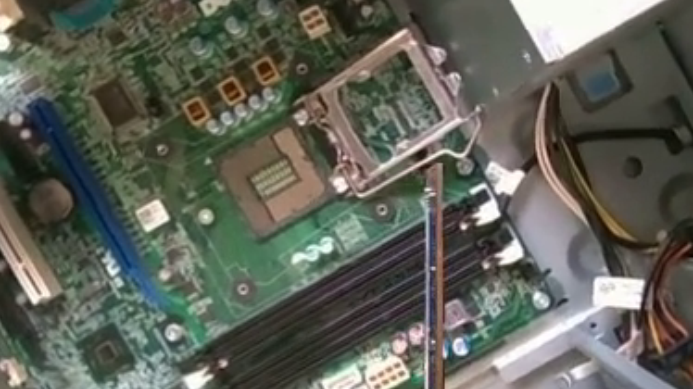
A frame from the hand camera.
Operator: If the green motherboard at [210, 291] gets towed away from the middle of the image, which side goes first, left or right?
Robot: left
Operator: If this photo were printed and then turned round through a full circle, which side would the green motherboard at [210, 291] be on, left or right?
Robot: left
